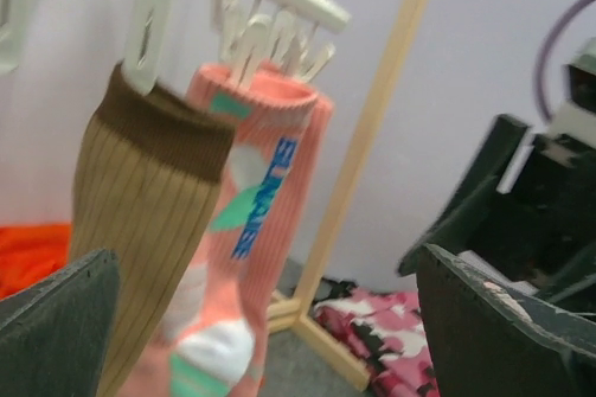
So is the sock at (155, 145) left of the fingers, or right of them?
Left.
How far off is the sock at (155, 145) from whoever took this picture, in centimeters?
Approximately 22.7cm.
